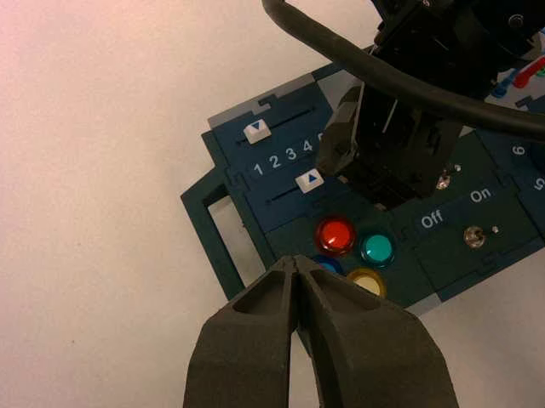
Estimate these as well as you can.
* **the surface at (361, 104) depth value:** 17.4 centimetres
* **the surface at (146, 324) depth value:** 36.1 centimetres
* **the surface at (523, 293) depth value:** 36.8 centimetres
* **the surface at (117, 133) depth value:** 40.1 centimetres
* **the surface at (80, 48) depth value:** 42.1 centimetres
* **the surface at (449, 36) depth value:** 16.8 centimetres
